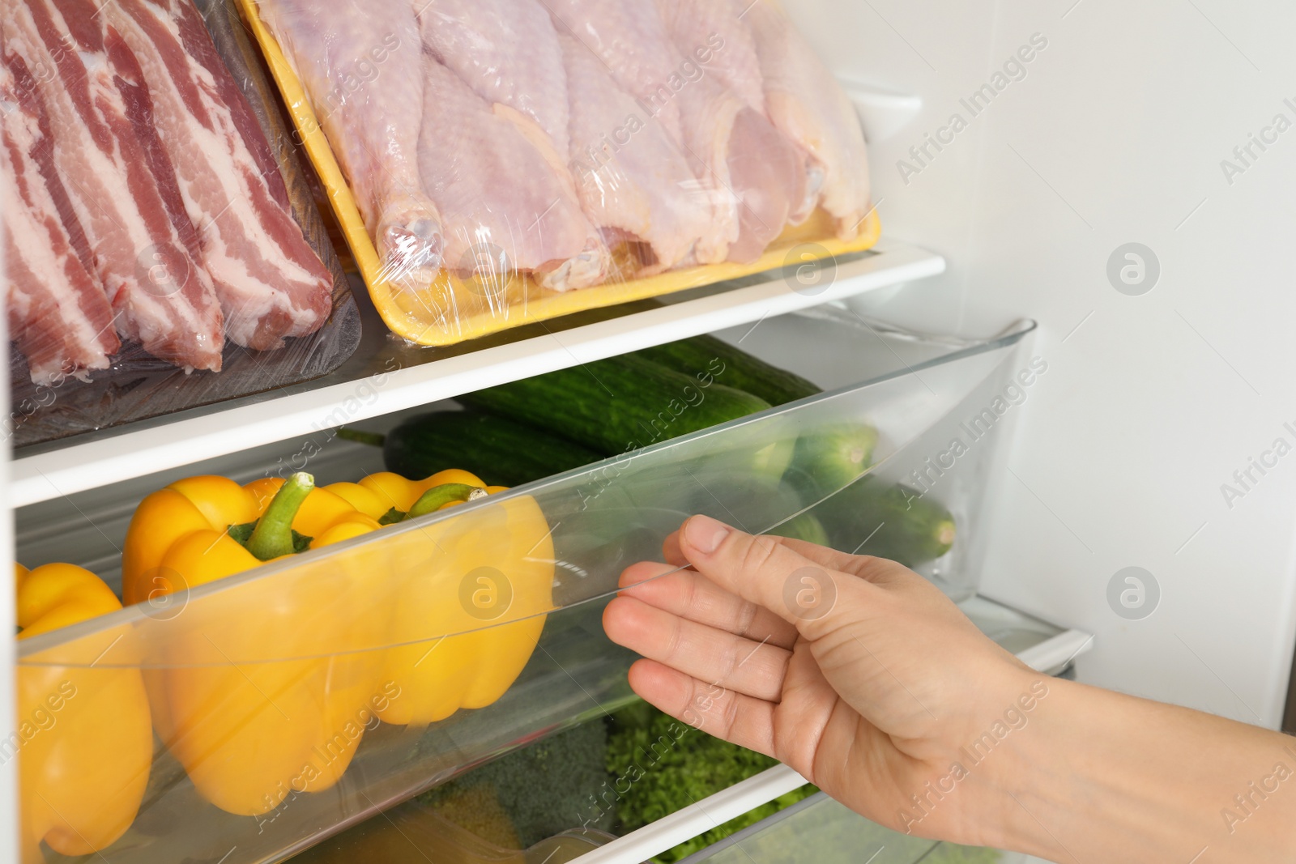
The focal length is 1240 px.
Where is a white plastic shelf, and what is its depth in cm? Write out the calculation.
Position in the image: (444, 375)
Endpoints: (10, 478), (943, 258)
Span in pixels = √((943 - 10)² + (478 - 258)²) = 959 px
Physical span ≈ 36.7 cm
Distance from the camera = focal length · physical span / span in pixels = 1240 · 36.7 / 959 = 47.5 cm
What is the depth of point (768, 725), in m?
0.534
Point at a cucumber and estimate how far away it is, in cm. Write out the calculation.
Position in the image: (621, 406)
Endpoints: (458, 397), (769, 406)
Span in pixels = √((769 - 458)² + (406 - 397)²) = 311 px
Physical span ≈ 14.6 cm
Distance from the camera = focal length · physical span / span in pixels = 1240 · 14.6 / 311 = 58.2 cm
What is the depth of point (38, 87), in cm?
43.0
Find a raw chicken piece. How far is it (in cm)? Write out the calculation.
Position in the image: (632, 170)
Endpoints: (559, 38), (684, 258)
Span in pixels = √((684 - 559)² + (258 - 38)²) = 253 px
Physical span ≈ 10.9 cm
Distance from the camera = focal length · physical span / span in pixels = 1240 · 10.9 / 253 = 53.4 cm
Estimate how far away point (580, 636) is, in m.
0.511
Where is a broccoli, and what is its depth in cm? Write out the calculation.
Position in the image: (533, 788)
Endpoints: (442, 814), (602, 768)
Span in pixels = √((602 - 442)² + (814 - 768)²) = 166 px
Physical span ≈ 7.1 cm
Distance from the camera = focal length · physical span / span in pixels = 1240 · 7.1 / 166 = 53.0 cm
